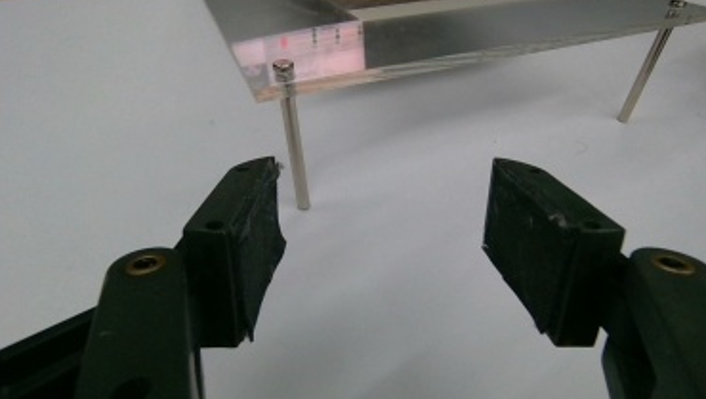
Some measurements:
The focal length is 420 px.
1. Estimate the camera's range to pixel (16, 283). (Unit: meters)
0.162
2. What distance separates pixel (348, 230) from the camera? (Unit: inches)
7.5
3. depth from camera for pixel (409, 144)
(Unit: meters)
0.236
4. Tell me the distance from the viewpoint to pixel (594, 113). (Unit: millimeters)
270
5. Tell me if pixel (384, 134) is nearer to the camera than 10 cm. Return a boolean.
False
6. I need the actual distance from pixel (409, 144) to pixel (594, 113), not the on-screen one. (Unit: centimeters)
13.4
